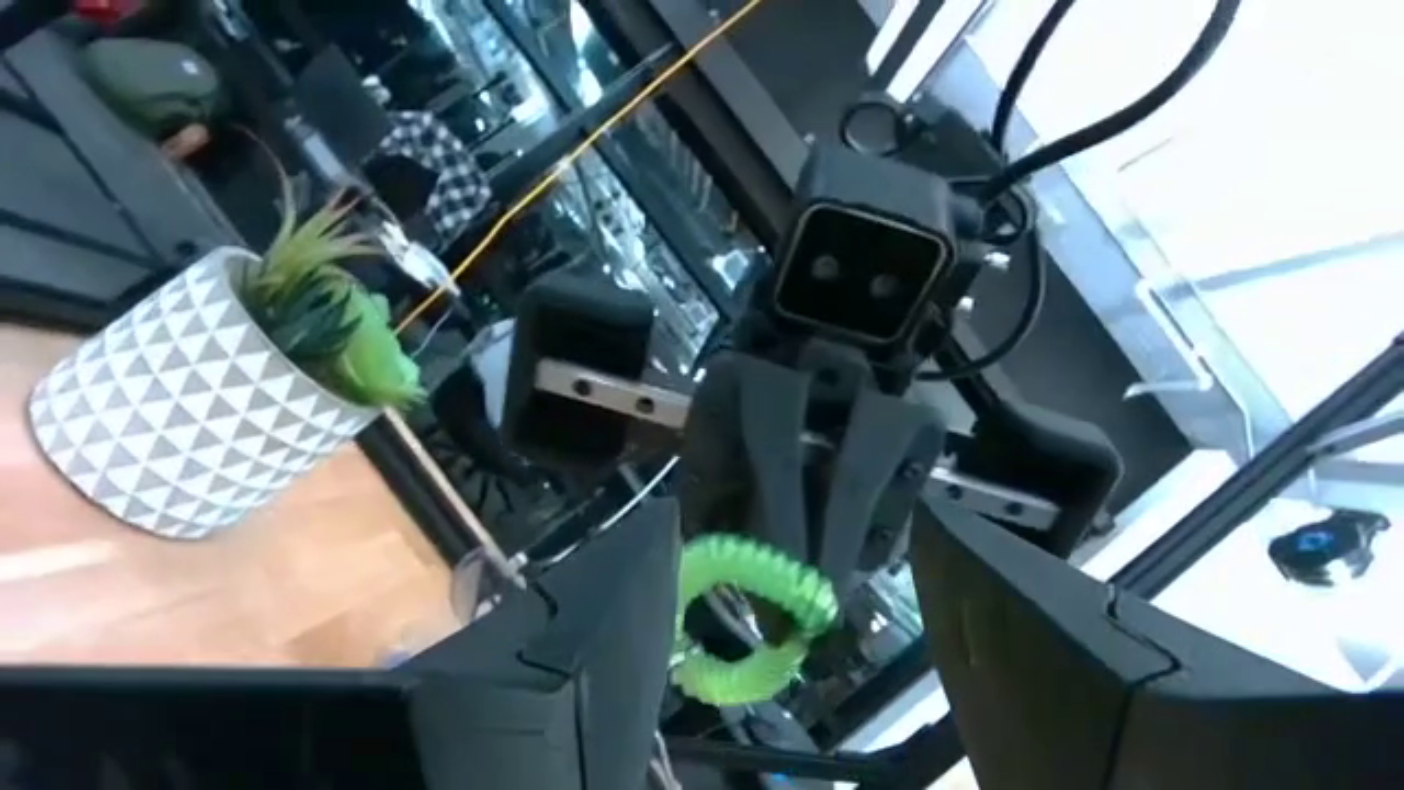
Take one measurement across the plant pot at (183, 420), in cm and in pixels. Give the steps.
Actual size ≈ 12.4 cm
Opposite edges: (84, 491), (275, 347)
Size in the image = sqrt((275 - 84)^2 + (491 - 347)^2) = 239 px
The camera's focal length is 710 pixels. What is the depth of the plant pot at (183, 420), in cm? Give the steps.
Depth = focal length * actual size / size in the image = 710 * 12.4 / 239 = 36.8 cm
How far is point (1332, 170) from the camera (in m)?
2.995
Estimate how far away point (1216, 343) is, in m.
3.618
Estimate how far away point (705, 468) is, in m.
0.210
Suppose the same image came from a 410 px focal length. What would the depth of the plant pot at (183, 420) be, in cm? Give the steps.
Depth = focal length * actual size / size in the image = 410 * 12.4 / 239 = 21.3 cm
